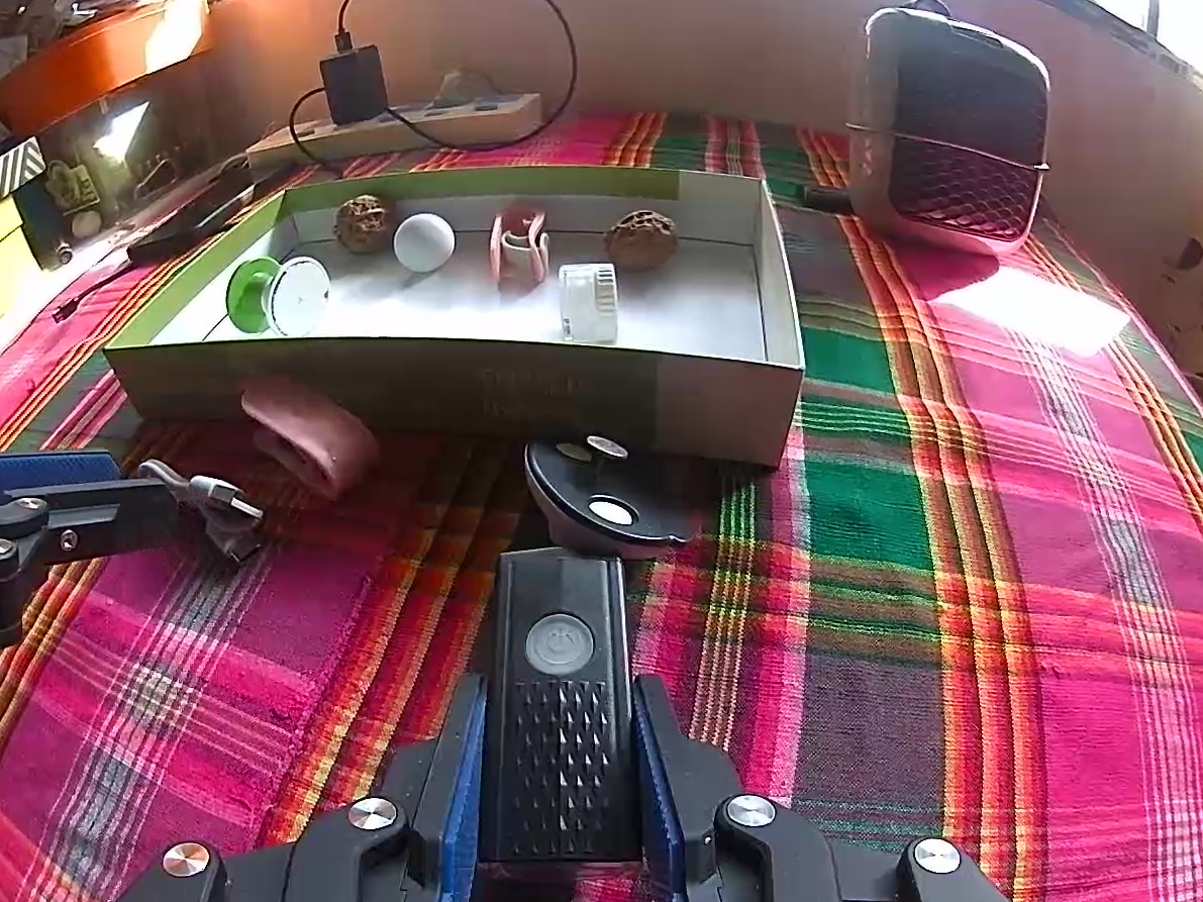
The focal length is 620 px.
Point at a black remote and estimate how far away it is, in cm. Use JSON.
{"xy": [559, 742], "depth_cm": 10.3}
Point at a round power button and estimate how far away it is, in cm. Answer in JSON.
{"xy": [559, 646], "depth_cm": 11.4}
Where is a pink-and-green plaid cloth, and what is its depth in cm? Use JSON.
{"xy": [1002, 610], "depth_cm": 13.3}
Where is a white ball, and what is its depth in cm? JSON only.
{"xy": [424, 240], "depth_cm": 24.1}
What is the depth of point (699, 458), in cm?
17.3
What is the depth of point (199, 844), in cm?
6.5
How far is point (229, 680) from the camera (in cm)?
13.9
